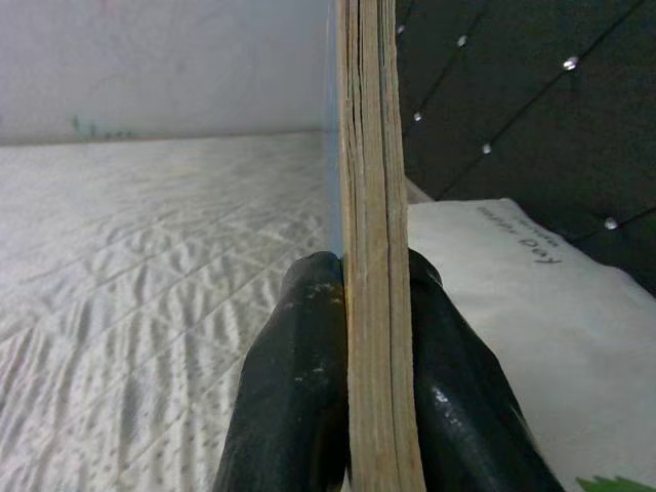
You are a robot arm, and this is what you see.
[request] In this picture, how far from the camera is the spot at (314, 242)? Answer in metres. Tell me briefly.
[reply] Close to 0.815 m.
[request] distance from camera to the spot at (394, 134)? Answer in metres. Tell me briefly.
[reply] Somewhere near 0.071 m.
[request] Of the two, the spot at (592, 129) and the spot at (615, 451), which one is farther back? Tell me briefly.
[reply] the spot at (592, 129)
[request] Find the distance between the spot at (381, 62) and the camera. Answer in metres. Tell me briefly.
[reply] Somewhere near 0.074 m.
[request] i need the depth for the spot at (580, 58)
Answer in metres. Tell me briefly.
[reply] Estimated at 0.592 m.
[request] Distance from the spot at (381, 62) to the spot at (580, 58)? Answer in metres. Tell me briefly.
[reply] I'd say 0.665 m.
